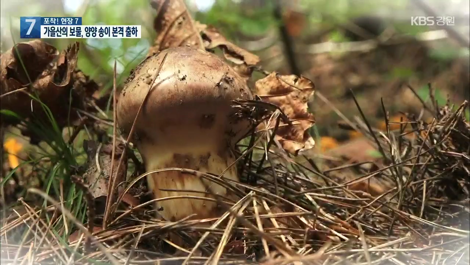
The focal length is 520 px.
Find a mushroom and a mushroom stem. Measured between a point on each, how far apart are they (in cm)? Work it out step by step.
Mushroom: pixel (184, 126), depth ~ 25.0 cm
Mushroom stem: pixel (188, 180), depth ~ 25.7 cm
Difference in the image plane ~ 2.7 cm
Depth difference = 25.7 - 25.0 = 0.7 cm
Total distance = sqrt(difference in the image plane**2 + depth difference**2) = sqrt(2.7**2 + 0.7**2) = 2.8 cm
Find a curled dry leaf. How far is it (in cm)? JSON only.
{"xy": [291, 106], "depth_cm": 30.2}
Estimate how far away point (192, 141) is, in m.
0.26
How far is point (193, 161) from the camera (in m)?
0.26
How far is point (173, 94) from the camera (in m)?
0.24
